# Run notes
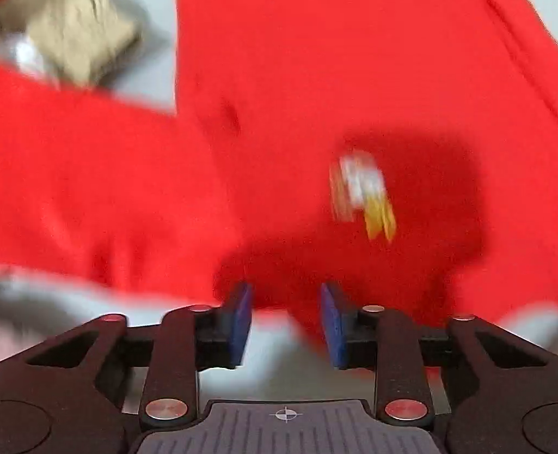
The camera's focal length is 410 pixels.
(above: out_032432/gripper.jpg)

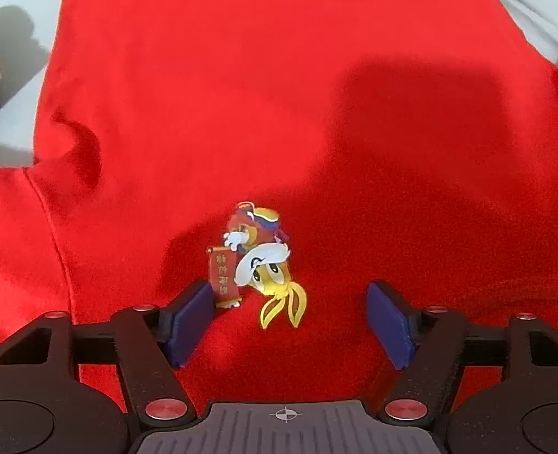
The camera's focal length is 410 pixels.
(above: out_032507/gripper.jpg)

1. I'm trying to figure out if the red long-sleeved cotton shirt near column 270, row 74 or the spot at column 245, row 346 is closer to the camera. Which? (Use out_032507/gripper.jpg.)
The spot at column 245, row 346
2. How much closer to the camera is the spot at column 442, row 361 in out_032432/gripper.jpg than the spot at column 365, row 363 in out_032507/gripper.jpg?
7.4cm
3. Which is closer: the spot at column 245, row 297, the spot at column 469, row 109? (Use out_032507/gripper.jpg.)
The spot at column 245, row 297
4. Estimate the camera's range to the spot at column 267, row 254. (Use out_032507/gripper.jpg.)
16.6cm
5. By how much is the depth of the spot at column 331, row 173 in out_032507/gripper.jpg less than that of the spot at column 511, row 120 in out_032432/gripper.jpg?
12.3cm
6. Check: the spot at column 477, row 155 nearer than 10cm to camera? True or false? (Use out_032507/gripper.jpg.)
False
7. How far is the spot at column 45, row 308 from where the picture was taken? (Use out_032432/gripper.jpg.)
20.0cm
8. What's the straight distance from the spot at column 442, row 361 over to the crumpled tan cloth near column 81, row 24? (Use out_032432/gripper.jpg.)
32.6cm
